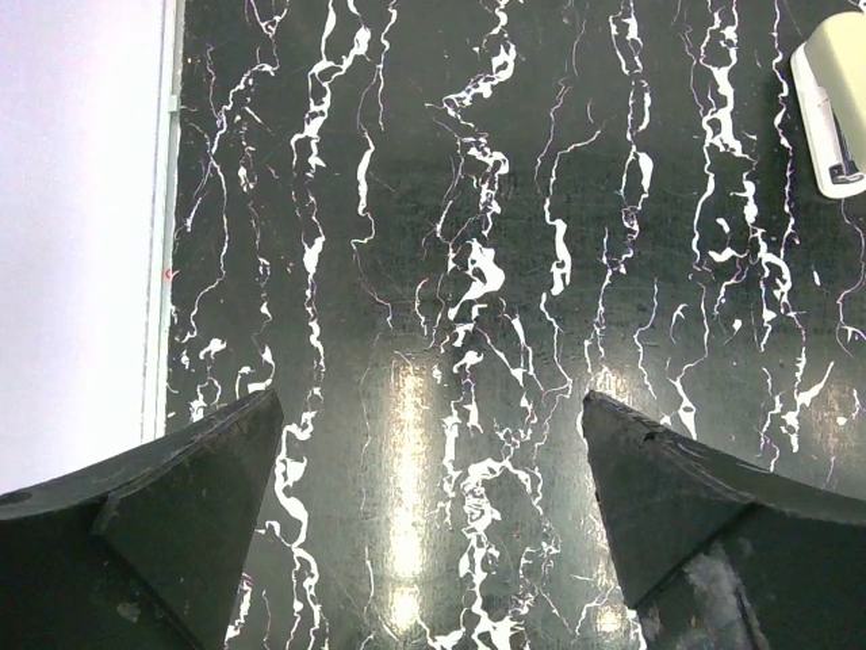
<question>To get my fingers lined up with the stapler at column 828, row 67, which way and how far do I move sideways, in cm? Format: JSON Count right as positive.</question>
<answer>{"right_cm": 24.0}</answer>
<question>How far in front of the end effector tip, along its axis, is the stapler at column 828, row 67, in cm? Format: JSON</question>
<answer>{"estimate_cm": 24.8}</answer>
